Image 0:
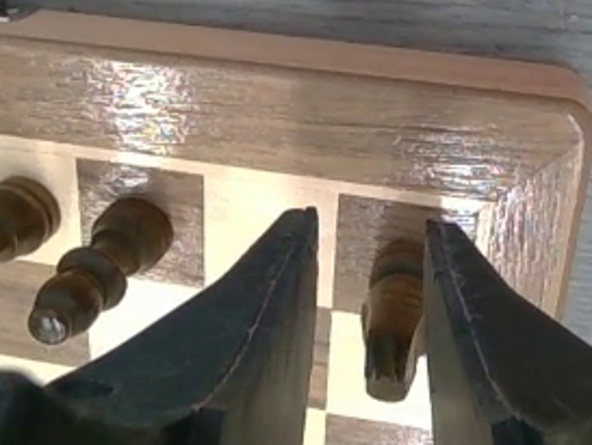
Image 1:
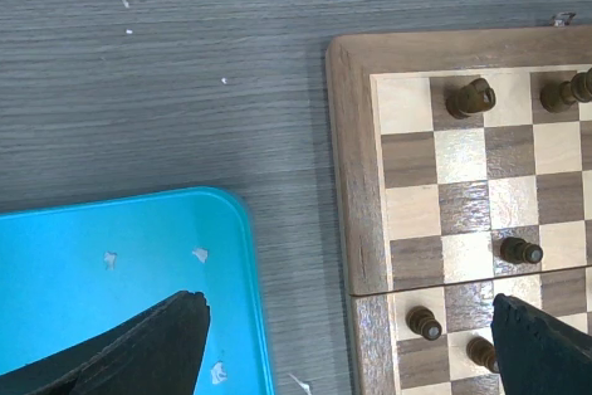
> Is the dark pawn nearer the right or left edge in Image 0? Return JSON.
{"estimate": "left"}
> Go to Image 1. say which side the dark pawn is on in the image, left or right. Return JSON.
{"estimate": "right"}
